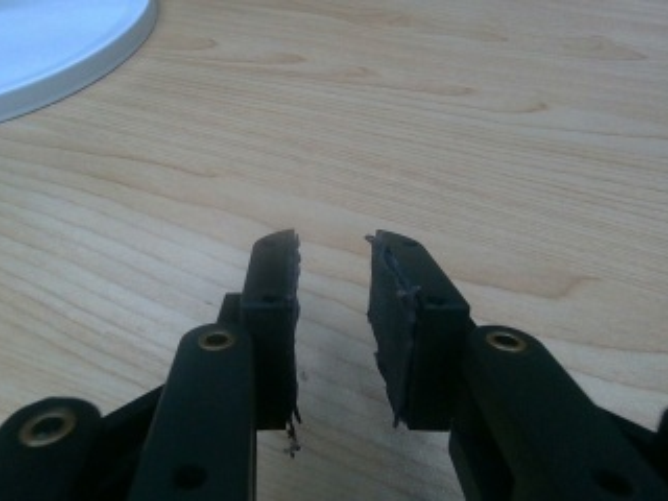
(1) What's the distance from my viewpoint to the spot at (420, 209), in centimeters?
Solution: About 17 centimeters.
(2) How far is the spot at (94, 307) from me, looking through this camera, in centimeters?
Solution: About 14 centimeters.
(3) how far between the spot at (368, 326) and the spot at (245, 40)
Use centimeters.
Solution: About 18 centimeters.
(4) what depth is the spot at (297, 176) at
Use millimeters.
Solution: About 177 millimeters.
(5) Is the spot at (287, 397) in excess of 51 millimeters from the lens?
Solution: Yes.
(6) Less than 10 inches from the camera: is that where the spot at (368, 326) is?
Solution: Yes.
